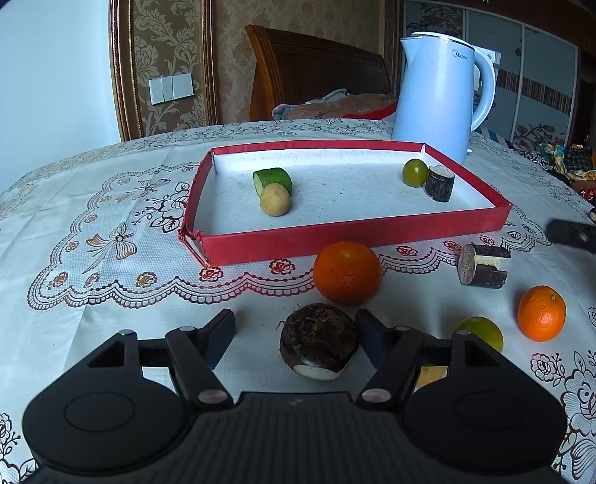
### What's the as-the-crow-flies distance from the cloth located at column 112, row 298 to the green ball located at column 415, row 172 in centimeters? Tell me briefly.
They're about 33.1 centimeters apart.

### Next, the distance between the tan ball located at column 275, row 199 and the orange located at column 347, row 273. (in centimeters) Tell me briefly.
Close to 10.9 centimeters.

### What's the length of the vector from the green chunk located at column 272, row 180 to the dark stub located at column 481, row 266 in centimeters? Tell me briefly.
I get 20.0 centimeters.

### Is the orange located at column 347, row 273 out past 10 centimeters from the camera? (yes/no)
yes

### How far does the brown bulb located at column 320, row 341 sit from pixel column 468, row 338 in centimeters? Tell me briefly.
My estimate is 6.6 centimeters.

